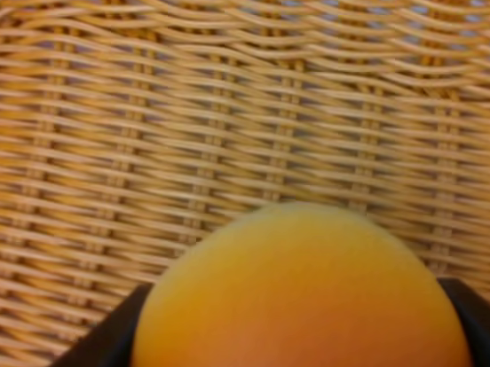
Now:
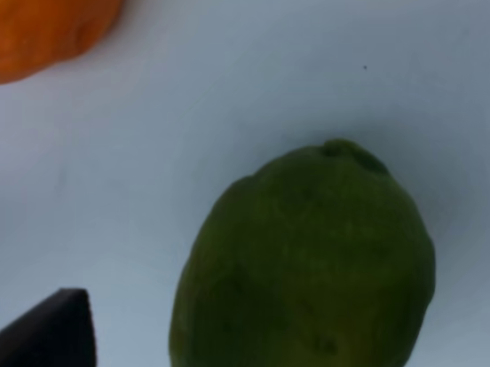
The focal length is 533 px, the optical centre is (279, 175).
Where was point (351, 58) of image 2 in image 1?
out of view
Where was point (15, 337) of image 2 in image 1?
on the gripper
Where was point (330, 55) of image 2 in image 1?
out of view
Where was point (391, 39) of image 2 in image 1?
out of view
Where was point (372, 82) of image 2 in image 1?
out of view
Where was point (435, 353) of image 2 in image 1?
out of view
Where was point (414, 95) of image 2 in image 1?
out of view
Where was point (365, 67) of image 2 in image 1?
out of view
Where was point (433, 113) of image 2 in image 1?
out of view
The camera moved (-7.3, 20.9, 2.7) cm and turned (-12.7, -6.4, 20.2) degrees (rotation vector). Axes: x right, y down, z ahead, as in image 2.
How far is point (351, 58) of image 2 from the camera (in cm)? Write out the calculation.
Same point in image 1: out of view, so can't triangulate
Estimated depth ≈ 17.1 cm
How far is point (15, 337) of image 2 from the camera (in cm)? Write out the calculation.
Same point in image 1: it moves with the camera, so can't triangulate
Estimated depth ≈ 9.5 cm
